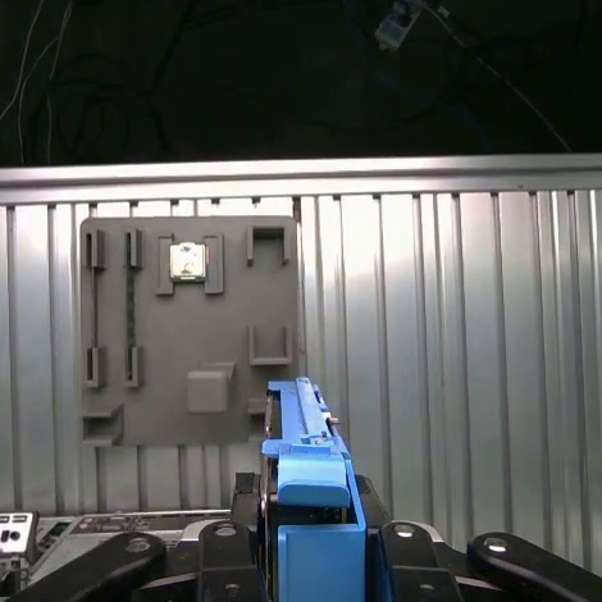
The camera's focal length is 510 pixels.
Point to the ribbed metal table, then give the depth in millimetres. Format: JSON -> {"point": [480, 345], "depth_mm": 506}
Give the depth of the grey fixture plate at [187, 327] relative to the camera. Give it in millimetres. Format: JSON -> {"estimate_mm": 484}
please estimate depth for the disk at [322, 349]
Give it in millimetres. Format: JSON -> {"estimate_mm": null}
